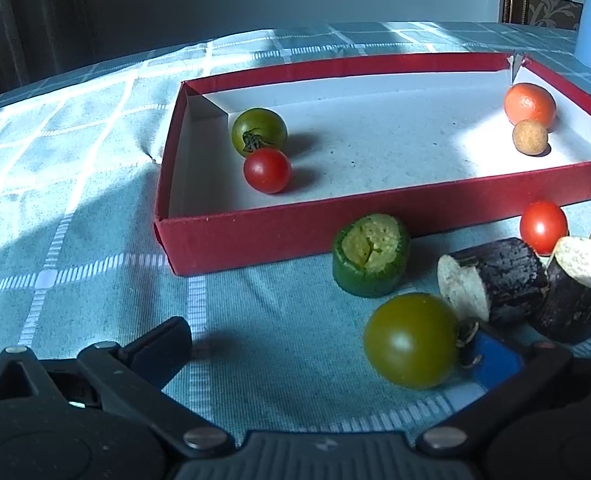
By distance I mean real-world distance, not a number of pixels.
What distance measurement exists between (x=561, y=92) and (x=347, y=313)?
0.289m

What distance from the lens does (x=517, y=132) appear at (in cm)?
24.5

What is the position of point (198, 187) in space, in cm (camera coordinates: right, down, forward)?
(-5.8, -3.1, 24.0)

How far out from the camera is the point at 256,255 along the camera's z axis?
18.3 centimetres

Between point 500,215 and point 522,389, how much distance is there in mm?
143

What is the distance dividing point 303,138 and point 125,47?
3.610ft

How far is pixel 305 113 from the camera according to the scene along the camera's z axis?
30.9 cm

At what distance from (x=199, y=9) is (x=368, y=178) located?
104.3 cm

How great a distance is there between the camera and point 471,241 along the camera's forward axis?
0.190m

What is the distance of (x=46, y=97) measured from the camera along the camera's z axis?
0.422 meters

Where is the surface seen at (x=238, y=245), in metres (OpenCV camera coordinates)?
(-0.025, 0.002, 0.178)

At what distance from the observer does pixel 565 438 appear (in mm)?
49

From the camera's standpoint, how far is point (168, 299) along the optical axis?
179 mm

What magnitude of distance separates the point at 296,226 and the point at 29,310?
14.4cm

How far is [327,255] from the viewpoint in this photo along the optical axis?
192 millimetres

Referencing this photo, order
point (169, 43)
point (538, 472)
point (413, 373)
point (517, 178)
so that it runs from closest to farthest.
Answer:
point (538, 472) < point (413, 373) < point (517, 178) < point (169, 43)

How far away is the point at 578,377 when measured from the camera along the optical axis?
0.076 m

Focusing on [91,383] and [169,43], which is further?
[169,43]

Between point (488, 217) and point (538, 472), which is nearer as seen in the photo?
point (538, 472)

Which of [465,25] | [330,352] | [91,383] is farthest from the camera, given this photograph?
[465,25]

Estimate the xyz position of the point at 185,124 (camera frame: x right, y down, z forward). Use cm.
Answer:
(-8.1, -8.3, 28.3)

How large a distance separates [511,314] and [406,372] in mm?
48

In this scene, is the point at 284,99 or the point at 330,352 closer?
the point at 330,352
